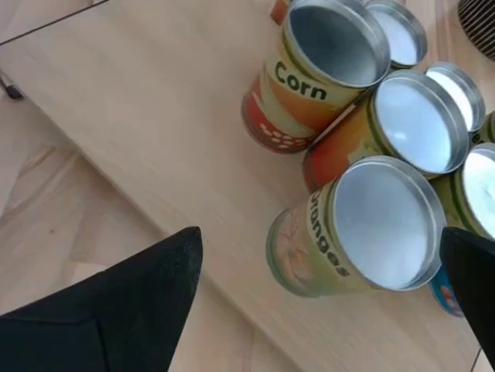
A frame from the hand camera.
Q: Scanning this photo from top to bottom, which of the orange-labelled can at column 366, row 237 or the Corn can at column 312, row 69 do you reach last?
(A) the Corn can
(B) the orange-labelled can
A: B
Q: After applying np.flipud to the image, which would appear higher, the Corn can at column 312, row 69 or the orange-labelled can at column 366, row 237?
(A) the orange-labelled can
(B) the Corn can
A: A
